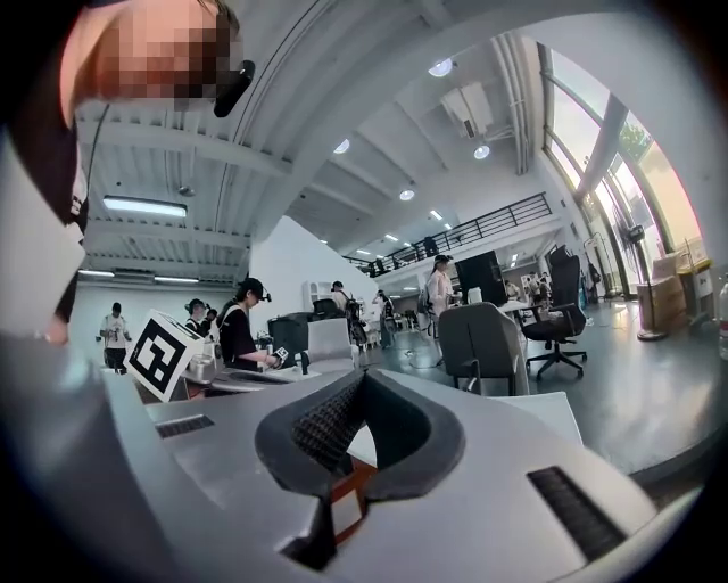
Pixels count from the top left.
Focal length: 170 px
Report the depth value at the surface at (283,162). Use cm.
Around 157.5 centimetres

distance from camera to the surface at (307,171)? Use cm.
Around 158.7 centimetres

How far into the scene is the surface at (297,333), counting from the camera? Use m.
Around 2.393 metres

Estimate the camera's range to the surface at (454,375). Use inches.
Around 35.6 inches

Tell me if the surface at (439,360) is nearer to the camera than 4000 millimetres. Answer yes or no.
Yes

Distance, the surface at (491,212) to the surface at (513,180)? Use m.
Around 1.484 metres

